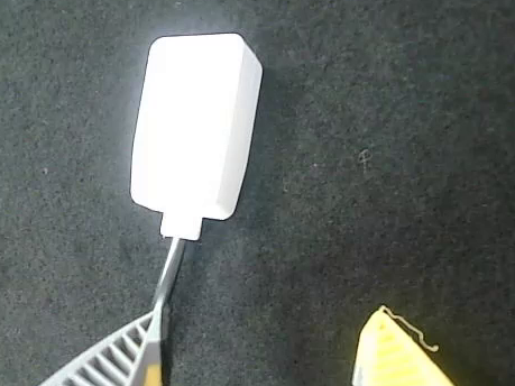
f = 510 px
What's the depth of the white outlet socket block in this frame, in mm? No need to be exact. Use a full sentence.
The z-distance from the camera to the white outlet socket block is 142 millimeters.
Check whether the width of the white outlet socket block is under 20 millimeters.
No
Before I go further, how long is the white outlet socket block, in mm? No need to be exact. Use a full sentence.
In real life, the white outlet socket block is about 58 millimeters long.
